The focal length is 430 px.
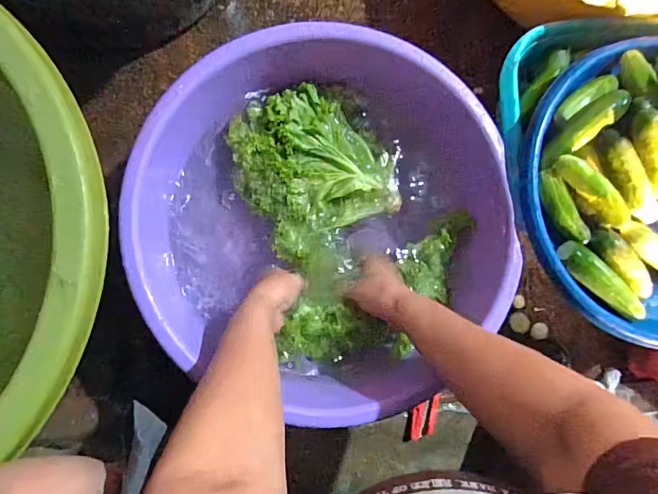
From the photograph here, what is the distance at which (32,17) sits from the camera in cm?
50.5

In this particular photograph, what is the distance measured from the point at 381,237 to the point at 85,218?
373 millimetres

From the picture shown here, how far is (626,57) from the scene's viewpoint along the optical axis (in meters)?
0.52

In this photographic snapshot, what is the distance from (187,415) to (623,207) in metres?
0.51

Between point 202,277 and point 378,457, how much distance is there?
34.6 cm

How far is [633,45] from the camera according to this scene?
0.55 metres

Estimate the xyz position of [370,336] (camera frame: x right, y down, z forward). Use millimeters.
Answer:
(53, 115, 557)

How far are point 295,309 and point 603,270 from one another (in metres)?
0.37

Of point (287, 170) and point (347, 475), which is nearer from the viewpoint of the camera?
point (287, 170)

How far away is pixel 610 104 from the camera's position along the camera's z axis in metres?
0.49

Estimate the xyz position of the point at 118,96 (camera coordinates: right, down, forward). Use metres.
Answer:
(-0.307, -0.219, 0.631)

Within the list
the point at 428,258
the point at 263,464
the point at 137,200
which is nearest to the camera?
the point at 263,464

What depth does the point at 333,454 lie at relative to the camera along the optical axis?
60.0 centimetres

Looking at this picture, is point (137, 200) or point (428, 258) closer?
point (137, 200)

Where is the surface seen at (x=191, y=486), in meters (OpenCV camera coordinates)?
(-0.085, 0.147, 0.268)

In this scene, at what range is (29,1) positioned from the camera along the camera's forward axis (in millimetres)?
488

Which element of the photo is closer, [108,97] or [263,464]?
[263,464]

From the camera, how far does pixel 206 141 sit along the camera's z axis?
54.6 centimetres

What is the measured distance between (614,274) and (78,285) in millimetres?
556

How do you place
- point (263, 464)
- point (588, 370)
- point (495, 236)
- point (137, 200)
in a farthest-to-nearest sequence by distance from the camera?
point (588, 370), point (495, 236), point (137, 200), point (263, 464)

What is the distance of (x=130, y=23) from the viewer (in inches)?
22.82

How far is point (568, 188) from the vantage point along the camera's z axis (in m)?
0.51

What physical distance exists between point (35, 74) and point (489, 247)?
47.5cm
